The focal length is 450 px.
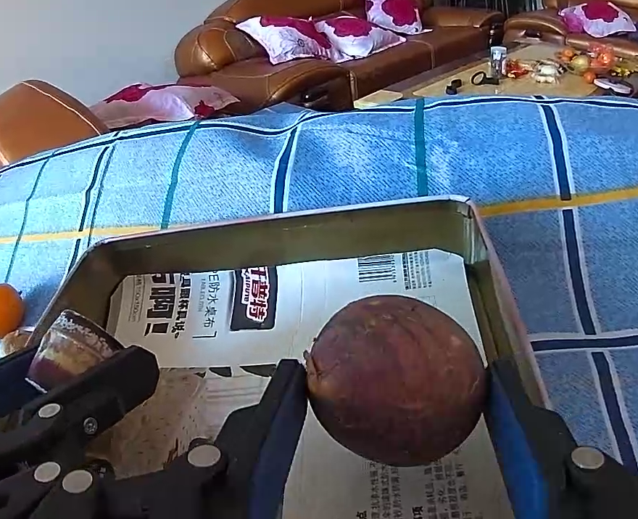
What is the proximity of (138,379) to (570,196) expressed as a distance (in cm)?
21.8

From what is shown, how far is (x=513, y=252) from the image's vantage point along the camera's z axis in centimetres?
20.9

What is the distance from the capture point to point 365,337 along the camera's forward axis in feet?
0.353

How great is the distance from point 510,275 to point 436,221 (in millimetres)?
46

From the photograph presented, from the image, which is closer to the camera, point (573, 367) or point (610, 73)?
point (573, 367)

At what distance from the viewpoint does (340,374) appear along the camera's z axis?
0.105 m

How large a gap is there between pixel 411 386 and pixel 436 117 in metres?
0.194

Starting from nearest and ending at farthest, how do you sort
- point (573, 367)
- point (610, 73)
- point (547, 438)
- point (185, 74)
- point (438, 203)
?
1. point (547, 438)
2. point (573, 367)
3. point (438, 203)
4. point (610, 73)
5. point (185, 74)

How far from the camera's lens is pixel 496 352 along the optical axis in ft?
0.574

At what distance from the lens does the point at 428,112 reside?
0.830 ft

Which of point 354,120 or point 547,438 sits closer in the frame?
point 547,438

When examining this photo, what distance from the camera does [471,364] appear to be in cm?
10.3

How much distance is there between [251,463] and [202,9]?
279.5 cm

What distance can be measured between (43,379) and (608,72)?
6.306ft

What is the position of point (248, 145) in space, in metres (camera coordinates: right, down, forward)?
(-0.046, -0.071, 0.275)

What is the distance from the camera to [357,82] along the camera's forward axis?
6.657ft

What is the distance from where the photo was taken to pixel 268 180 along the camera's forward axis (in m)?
0.256

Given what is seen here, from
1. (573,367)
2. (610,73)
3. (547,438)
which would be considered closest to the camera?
(547,438)

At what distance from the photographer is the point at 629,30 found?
7.239 feet

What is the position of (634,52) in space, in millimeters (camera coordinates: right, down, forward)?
(1915, -1317, 2041)

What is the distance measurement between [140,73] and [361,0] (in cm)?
151.4

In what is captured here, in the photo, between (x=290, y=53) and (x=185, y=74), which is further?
(x=185, y=74)

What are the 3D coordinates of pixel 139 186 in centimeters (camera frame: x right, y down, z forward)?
(-12.5, -4.9, 28.8)
